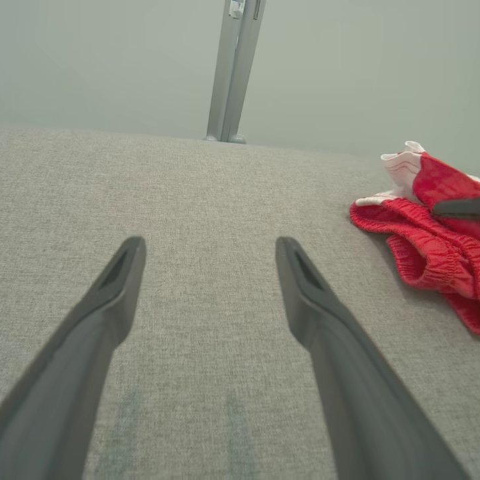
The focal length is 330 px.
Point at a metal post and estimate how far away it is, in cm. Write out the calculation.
Pixel: (234, 67)
Edge pixels: (215, 66), (250, 72)
Span in pixels = sqrt((250 - 215)^2 + (72 - 66)^2) = 36 px
Real span ≈ 7.0 cm
Distance = focal length * real span / span in pixels = 330 * 7.0 / 36 = 64.2 cm
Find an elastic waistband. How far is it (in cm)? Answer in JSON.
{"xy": [441, 260], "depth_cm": 19.7}
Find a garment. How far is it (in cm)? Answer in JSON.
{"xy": [468, 293], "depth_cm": 19.5}
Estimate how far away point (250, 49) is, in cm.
62.0
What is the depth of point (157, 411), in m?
0.148
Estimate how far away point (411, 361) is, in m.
0.183
